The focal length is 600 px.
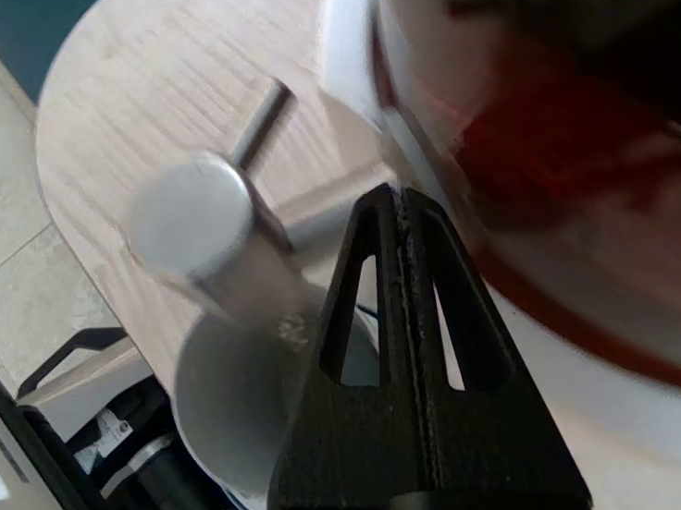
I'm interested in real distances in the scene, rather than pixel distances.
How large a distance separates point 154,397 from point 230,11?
27.11 inches

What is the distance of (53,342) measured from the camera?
1.231m

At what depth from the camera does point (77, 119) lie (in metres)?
0.427

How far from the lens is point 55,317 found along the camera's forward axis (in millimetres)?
1247

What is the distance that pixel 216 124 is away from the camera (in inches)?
15.92

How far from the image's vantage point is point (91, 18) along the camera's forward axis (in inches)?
17.75

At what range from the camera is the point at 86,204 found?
41.1 cm

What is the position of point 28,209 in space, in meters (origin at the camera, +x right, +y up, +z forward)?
(-0.706, 0.104, 1.330)

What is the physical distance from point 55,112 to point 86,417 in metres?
0.655

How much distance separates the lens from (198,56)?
42.3 cm

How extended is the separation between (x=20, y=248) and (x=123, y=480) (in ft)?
2.104

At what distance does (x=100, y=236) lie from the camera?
1.323 ft

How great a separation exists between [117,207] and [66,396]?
2.125 ft

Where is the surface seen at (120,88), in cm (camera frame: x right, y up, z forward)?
(-16.1, 12.2, 42.7)

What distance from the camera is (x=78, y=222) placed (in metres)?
0.410

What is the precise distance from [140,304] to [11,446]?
0.157 metres

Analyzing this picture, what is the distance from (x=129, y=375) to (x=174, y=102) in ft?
2.056

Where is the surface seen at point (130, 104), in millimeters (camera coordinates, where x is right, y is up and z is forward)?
(-152, 109, 422)
